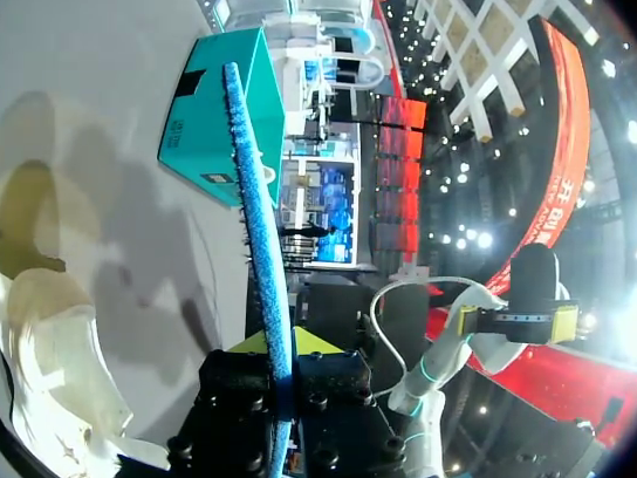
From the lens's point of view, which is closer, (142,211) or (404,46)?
(142,211)

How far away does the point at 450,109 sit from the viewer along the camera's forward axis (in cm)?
535.0

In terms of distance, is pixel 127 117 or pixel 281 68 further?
pixel 281 68

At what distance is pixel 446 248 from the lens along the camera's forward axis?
564.2 centimetres

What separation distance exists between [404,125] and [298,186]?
349.5cm

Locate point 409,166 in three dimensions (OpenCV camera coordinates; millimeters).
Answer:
(2514, -1954, 6292)

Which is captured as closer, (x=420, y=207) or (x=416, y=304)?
(x=416, y=304)

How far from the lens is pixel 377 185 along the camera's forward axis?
6.31 m

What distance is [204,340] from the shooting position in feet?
1.73

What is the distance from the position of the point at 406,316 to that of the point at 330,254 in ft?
12.83

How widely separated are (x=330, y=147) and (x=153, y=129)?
6.46 meters

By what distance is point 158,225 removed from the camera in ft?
1.14

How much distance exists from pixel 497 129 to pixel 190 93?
236.19 inches

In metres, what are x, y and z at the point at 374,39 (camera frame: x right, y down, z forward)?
(1.404, -4.560, 4.229)

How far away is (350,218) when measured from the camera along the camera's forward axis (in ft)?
20.57

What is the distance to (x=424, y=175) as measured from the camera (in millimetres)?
6245

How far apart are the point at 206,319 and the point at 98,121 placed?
0.51m

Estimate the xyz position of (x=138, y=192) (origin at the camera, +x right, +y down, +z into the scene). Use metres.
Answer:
(-0.260, -0.068, 0.288)

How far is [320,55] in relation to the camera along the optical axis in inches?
170.45

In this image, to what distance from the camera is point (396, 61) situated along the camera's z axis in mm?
5565

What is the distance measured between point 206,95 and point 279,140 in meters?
0.38

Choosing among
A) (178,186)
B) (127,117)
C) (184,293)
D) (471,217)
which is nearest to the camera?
(127,117)

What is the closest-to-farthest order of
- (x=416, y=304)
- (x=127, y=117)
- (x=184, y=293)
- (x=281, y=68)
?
(x=127, y=117)
(x=184, y=293)
(x=416, y=304)
(x=281, y=68)
